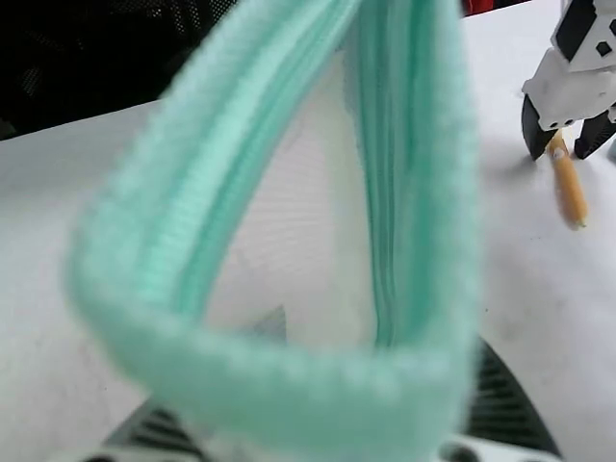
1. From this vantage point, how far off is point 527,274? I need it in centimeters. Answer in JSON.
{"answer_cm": 28.8}
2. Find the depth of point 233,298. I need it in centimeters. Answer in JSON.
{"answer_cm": 25.7}
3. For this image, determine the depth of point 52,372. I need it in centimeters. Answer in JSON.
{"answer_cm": 25.3}
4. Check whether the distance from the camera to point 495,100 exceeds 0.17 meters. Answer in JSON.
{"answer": true}
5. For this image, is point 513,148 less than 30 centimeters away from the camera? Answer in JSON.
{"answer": false}
